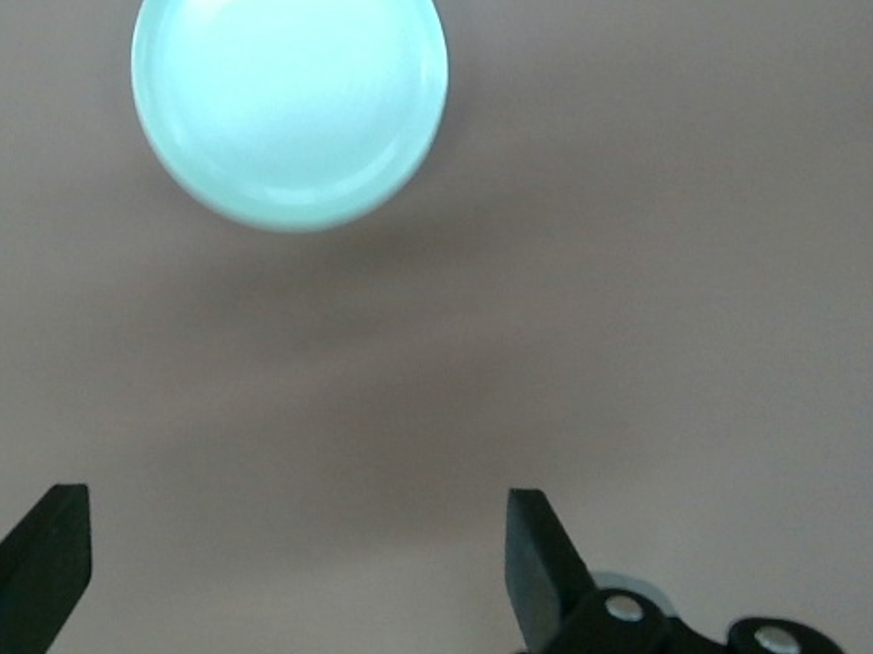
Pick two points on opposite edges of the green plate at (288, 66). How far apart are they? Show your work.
Actual size ≈ 18.9 cm
Opposite edges: (132, 57), (447, 77)
Size in the image = √((447 − 132)² + (77 − 57)²) = 316 px
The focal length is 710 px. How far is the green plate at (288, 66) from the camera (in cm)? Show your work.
Distance = focal length × actual size / size in the image = 710 × 18.9 / 316 = 42.5 cm
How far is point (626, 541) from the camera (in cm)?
53.9
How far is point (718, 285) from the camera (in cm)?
47.9
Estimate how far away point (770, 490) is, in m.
0.531
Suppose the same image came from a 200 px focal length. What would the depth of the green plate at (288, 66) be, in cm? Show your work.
Distance = focal length × actual size / size in the image = 200 × 18.9 / 316 = 12.0 cm
